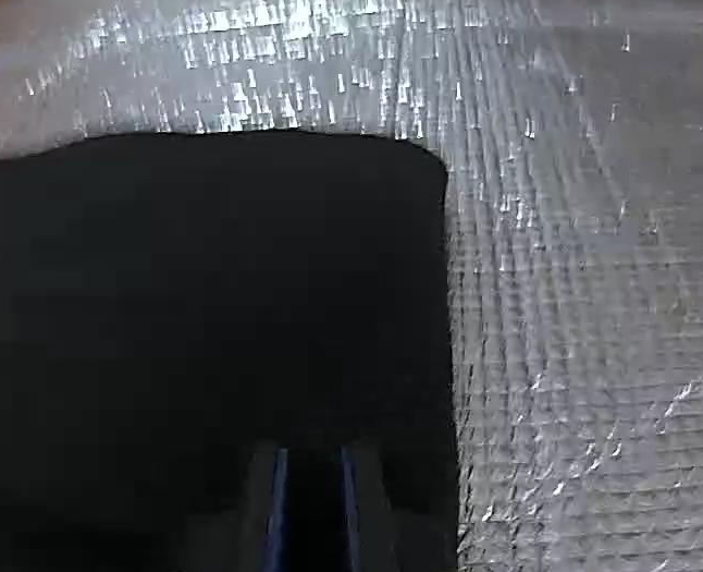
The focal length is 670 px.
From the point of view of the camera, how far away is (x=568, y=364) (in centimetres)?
15.4

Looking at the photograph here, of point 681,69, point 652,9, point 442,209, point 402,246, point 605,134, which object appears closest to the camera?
point 402,246

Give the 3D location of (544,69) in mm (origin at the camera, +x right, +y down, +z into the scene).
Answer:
(87, -96, 282)

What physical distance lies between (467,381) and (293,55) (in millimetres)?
233

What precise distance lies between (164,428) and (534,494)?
7.8 cm

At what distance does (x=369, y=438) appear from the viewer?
0.130 m

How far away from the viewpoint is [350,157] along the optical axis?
0.199 m

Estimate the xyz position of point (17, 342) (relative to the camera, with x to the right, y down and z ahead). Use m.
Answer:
(-0.084, 0.014, 0.155)

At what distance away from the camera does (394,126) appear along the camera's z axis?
25.5 cm

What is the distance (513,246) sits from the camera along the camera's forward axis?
7.50 inches

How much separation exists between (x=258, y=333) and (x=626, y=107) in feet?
0.605

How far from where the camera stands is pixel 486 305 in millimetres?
174

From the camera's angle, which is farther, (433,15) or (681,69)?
(433,15)

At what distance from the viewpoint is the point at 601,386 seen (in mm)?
148

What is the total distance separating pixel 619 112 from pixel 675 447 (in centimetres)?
15.7

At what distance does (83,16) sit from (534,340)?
1.559ft

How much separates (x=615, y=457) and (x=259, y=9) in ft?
1.211

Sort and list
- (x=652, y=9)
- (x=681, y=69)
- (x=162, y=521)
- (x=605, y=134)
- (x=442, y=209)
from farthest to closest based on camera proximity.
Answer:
(x=652, y=9)
(x=681, y=69)
(x=605, y=134)
(x=442, y=209)
(x=162, y=521)

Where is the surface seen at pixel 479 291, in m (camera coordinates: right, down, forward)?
(0.034, 0.001, 0.178)

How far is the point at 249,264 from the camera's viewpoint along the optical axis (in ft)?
0.541

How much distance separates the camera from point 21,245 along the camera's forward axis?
182 mm

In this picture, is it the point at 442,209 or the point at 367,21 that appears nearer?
the point at 442,209
